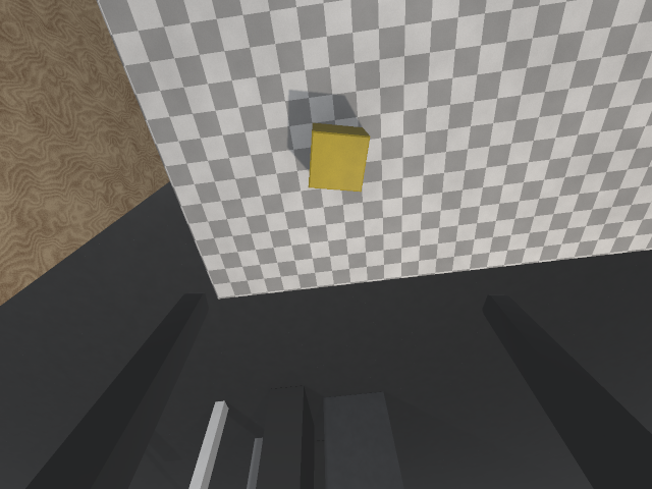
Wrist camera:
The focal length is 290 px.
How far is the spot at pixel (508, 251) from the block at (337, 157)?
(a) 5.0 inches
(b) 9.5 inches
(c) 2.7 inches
b
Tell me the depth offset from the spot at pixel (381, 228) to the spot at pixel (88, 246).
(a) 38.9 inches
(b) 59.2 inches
a
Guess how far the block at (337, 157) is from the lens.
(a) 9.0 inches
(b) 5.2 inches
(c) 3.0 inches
a
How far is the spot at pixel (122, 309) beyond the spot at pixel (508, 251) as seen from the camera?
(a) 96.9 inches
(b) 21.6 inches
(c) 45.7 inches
c
